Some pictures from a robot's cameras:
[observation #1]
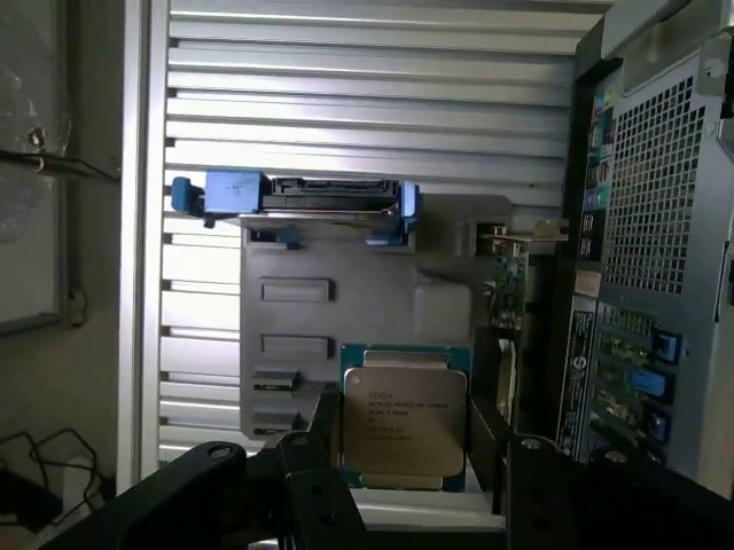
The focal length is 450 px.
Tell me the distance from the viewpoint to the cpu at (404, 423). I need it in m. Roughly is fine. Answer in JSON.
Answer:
{"estimate_m": 0.14}
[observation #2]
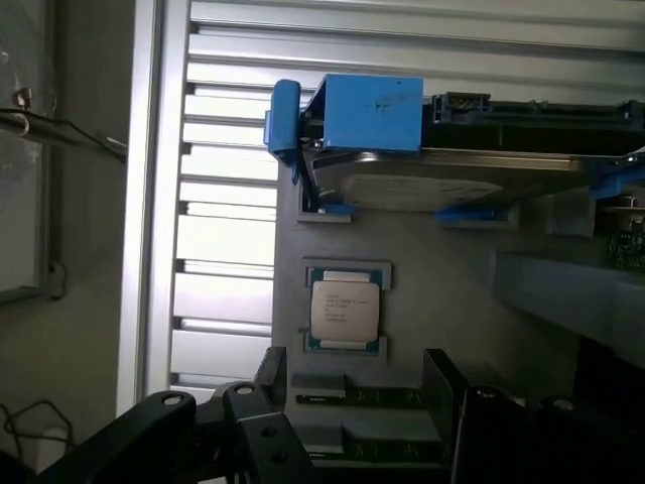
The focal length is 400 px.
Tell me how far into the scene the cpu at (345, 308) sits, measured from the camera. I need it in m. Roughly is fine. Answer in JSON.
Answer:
{"estimate_m": 0.25}
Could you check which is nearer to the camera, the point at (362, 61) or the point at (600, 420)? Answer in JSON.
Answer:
{"estimate": "point at (600, 420)"}
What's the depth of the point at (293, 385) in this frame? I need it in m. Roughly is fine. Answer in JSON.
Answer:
{"estimate_m": 0.25}
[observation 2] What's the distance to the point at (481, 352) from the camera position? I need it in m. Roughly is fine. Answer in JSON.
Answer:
{"estimate_m": 0.26}
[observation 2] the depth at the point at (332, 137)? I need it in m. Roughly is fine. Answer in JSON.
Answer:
{"estimate_m": 0.10}
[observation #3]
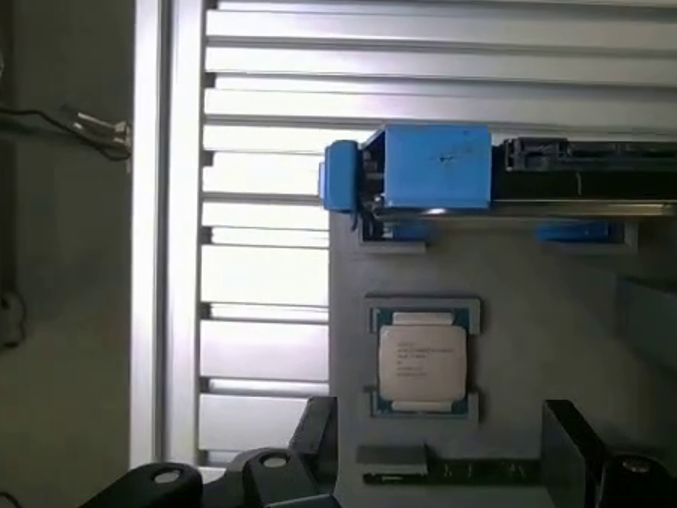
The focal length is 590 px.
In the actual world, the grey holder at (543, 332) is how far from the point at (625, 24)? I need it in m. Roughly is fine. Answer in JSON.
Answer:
{"estimate_m": 0.16}
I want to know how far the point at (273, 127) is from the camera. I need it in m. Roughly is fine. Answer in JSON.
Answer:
{"estimate_m": 0.31}
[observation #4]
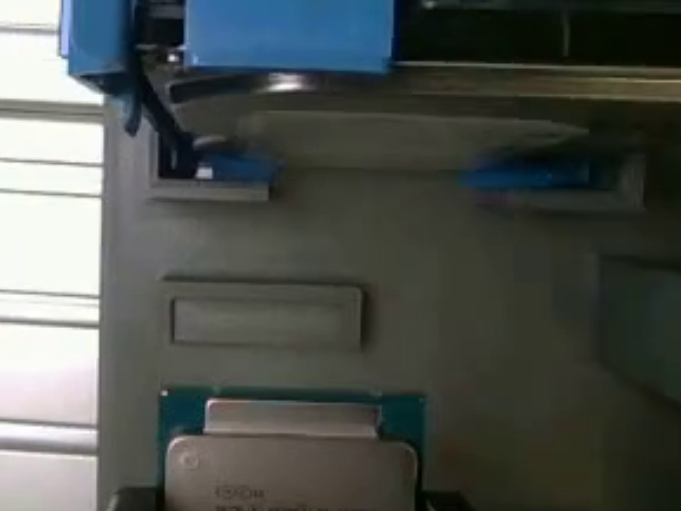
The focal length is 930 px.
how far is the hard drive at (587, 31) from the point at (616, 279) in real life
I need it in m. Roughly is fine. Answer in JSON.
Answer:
{"estimate_m": 0.15}
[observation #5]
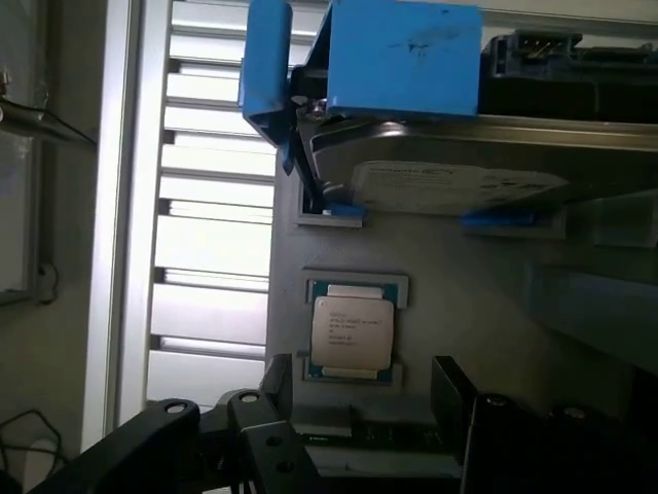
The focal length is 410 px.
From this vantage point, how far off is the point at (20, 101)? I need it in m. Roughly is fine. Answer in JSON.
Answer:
{"estimate_m": 0.91}
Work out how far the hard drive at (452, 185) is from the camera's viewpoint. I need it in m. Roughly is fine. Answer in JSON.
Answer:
{"estimate_m": 0.13}
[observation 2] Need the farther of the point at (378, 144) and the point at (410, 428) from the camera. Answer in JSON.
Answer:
{"estimate": "point at (410, 428)"}
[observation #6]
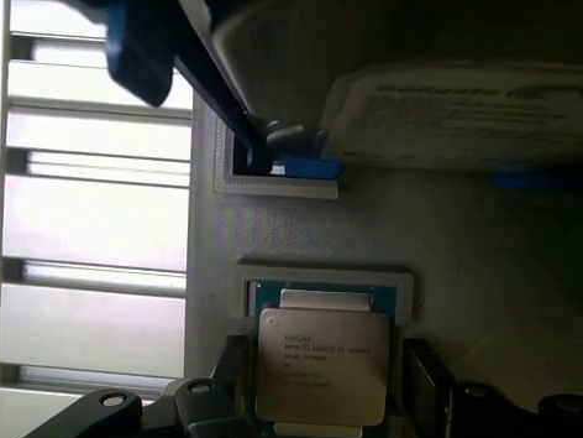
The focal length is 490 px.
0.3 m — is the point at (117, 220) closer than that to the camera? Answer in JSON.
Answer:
{"estimate": true}
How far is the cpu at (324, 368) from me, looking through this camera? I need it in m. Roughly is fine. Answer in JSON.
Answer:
{"estimate_m": 0.15}
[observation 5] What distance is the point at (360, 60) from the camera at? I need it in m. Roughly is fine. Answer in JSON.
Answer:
{"estimate_m": 0.07}
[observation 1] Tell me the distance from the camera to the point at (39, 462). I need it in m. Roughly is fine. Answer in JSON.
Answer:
{"estimate_m": 1.28}
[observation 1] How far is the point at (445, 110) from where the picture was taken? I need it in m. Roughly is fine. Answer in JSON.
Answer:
{"estimate_m": 0.36}
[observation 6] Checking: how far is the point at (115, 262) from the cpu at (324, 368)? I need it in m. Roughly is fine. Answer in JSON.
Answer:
{"estimate_m": 0.08}
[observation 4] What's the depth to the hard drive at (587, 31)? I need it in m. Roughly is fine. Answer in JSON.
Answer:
{"estimate_m": 0.12}
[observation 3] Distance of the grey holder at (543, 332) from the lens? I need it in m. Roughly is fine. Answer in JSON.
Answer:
{"estimate_m": 0.29}
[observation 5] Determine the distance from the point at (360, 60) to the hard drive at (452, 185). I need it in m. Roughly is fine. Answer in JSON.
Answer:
{"estimate_m": 0.07}
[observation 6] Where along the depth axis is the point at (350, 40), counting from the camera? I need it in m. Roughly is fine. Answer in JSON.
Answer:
{"estimate_m": 0.04}
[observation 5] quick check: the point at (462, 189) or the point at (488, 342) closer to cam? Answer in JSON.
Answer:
{"estimate": "point at (462, 189)"}
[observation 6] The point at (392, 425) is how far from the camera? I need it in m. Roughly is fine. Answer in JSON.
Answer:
{"estimate_m": 0.16}
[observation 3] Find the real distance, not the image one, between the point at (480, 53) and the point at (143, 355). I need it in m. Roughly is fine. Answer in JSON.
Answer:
{"estimate_m": 0.23}
